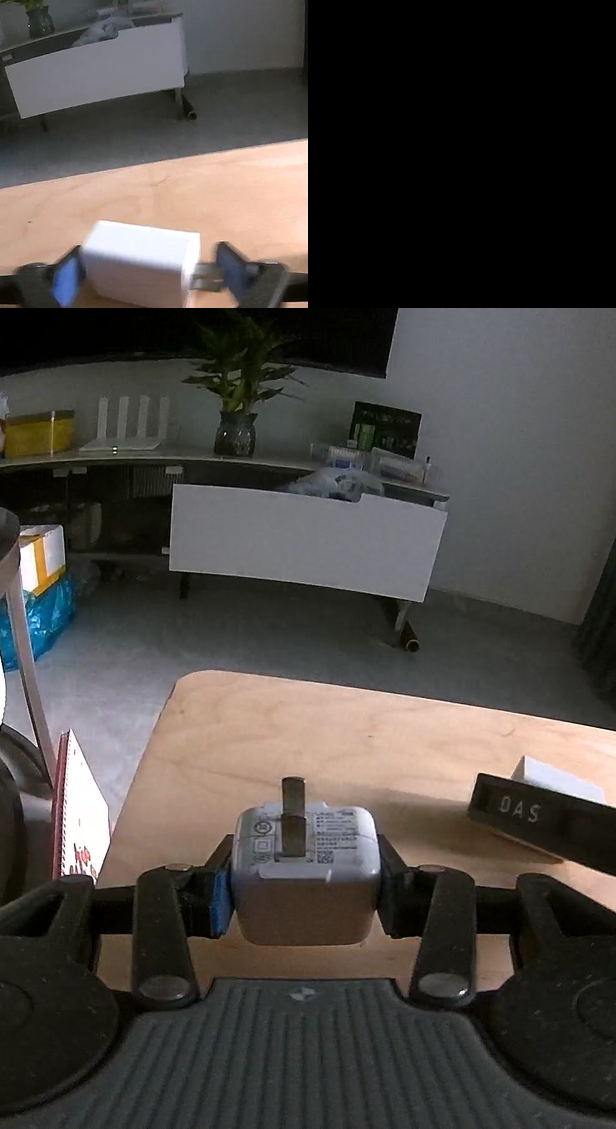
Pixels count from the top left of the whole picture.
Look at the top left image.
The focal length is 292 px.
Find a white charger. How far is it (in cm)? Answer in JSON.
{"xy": [144, 270], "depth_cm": 10.4}
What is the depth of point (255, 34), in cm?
121.5
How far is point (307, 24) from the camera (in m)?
1.078
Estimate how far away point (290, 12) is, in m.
1.123
